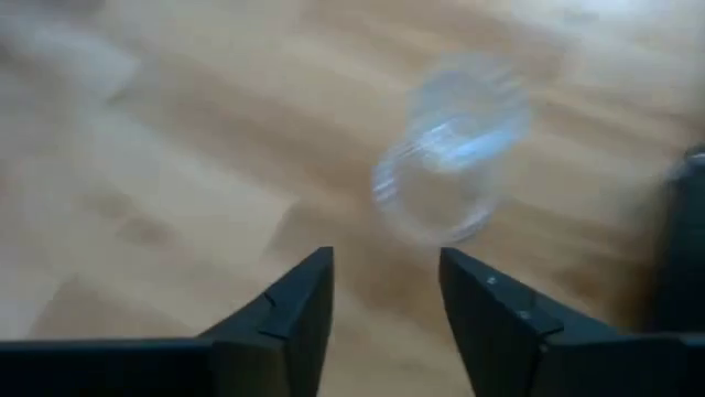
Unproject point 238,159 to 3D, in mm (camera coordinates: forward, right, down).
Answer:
(222, -76, -25)

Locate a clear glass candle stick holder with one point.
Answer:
[452, 165]

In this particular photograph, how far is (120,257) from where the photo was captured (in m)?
0.21

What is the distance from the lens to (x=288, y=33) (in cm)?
24.3

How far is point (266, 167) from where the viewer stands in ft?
0.72

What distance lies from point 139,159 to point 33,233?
0.257 ft

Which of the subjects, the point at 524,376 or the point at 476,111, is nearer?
the point at 524,376

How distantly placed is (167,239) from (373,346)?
0.445 feet

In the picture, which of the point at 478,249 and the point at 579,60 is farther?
the point at 579,60

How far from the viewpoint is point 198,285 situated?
0.20 m

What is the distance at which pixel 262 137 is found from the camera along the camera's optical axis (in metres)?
0.23

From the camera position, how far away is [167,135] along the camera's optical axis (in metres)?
0.23

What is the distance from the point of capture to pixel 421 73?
0.23 metres

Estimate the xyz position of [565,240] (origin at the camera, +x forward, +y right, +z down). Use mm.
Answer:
(193, 112, 23)

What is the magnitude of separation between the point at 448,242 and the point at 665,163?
130 mm

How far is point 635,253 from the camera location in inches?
7.39

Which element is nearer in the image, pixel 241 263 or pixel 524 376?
pixel 524 376

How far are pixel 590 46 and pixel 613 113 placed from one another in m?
0.05
